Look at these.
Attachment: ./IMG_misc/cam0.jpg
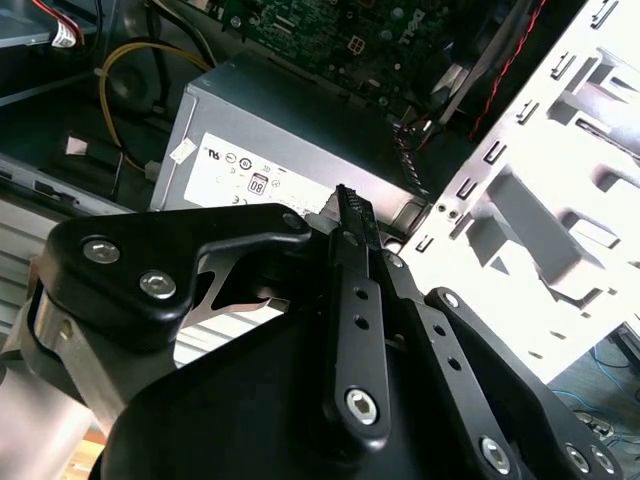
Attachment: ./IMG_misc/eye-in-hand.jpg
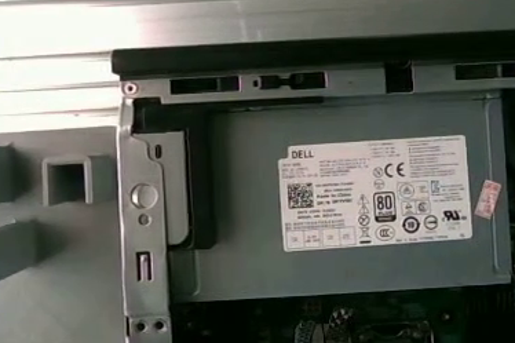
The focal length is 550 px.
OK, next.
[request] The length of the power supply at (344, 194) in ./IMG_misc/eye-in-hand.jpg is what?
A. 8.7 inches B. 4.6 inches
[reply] B.
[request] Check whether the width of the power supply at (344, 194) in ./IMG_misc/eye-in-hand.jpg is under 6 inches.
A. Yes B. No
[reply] A.
